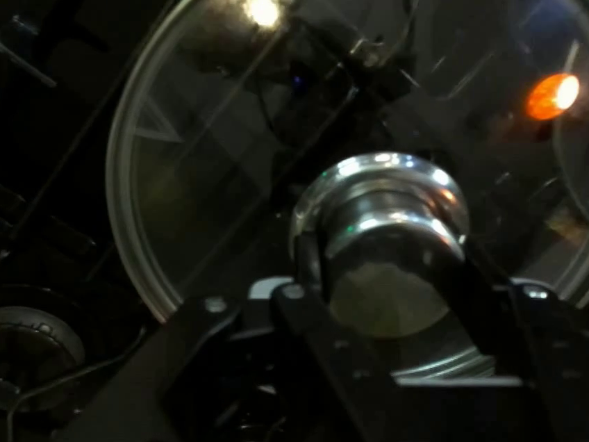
### how far between the point at (508, 385) and the point at (459, 422)
Use mm.
16 mm.

### Let me know the depth of the point at (508, 385). Use mm.
97 mm.

### Tell me the distance between the camera and the point at (181, 234). Use mm.
197 mm.

### How far off is the point at (339, 231) from whoever took this picture? Use mm.
150 mm.

### Between the point at (499, 187) and the point at (256, 12), which is at greater depth?
The point at (499, 187).

### Compute the depth of the point at (459, 422) in camera coordinates. Use mm.
87 mm.

### What's the depth of the point at (71, 396) in this frame? Use mm.
430 mm.

### Measure the point at (71, 396) to the point at (339, 231), straight line. Use mm.
374 mm.

